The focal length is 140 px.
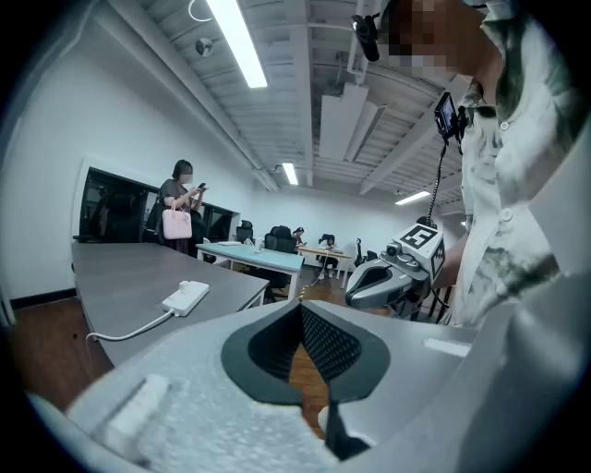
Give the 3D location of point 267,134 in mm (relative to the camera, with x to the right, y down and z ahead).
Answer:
(-570, -1941, 2310)

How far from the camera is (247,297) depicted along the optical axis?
560 mm

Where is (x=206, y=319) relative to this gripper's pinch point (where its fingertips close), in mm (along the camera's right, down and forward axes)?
(-291, 210, 242)

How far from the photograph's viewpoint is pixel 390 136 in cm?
175.7

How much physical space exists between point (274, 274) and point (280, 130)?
2440 millimetres

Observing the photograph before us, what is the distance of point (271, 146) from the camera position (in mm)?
2719

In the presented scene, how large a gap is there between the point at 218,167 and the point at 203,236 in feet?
5.771

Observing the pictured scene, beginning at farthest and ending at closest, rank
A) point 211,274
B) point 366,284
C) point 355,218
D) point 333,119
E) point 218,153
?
point 355,218 → point 218,153 → point 333,119 → point 211,274 → point 366,284

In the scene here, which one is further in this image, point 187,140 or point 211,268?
point 187,140

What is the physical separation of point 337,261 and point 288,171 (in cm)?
247.6

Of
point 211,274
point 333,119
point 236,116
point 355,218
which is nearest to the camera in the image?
point 211,274

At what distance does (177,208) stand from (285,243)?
1.389 metres

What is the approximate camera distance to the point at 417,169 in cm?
231.6

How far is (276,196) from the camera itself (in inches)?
172.47

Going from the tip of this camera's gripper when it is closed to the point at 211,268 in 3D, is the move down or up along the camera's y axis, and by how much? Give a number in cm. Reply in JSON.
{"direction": "down", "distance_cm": 15.6}

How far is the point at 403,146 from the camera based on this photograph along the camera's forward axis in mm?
1681

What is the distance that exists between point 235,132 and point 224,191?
1.470m

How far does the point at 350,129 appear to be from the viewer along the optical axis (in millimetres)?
1531

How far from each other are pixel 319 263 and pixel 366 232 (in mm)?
1723

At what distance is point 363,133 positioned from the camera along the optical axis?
154.3 cm

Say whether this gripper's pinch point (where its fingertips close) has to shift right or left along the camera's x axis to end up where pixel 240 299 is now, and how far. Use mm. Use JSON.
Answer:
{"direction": "left", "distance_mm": 242}

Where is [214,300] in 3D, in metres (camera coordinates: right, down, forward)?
(-0.319, 0.255, 0.465)

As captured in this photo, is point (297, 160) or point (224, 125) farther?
point (297, 160)

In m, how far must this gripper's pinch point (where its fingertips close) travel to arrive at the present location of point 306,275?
3.284

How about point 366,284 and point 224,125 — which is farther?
point 224,125

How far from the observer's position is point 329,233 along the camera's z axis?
414.0 cm

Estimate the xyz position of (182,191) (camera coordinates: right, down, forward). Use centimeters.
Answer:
(-119.9, -45.6, 118.3)
